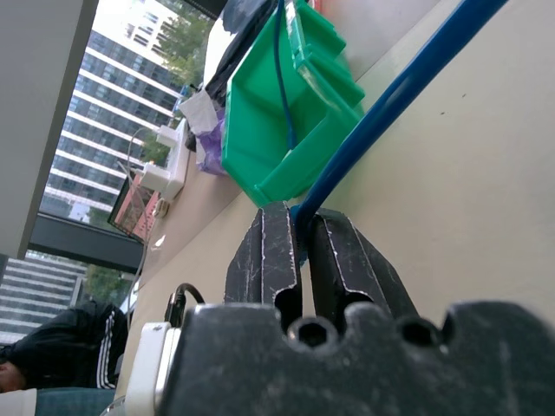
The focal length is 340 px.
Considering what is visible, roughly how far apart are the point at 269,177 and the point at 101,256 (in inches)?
44.07

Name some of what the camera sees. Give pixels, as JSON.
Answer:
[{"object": "blue cable", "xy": [390, 96]}]

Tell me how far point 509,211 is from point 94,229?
130.4 cm

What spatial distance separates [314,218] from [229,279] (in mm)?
32

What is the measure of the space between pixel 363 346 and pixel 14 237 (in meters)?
1.31

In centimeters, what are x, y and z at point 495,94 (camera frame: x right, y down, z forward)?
(12.6, -6.3, 18.7)

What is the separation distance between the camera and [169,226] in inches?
26.69

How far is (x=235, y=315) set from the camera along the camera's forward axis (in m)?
0.06

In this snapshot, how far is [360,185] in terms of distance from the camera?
0.837 ft

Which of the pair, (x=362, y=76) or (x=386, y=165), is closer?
(x=386, y=165)

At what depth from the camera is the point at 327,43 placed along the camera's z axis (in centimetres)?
31.2

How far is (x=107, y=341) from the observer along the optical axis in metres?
1.27

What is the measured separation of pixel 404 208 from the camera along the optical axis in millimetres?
214

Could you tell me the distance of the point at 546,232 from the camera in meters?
0.14

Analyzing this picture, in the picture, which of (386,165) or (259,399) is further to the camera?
(386,165)

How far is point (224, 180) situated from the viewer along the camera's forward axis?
0.49m

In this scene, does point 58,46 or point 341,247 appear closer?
point 341,247

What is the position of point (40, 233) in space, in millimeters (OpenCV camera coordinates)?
(-766, 89, 1135)
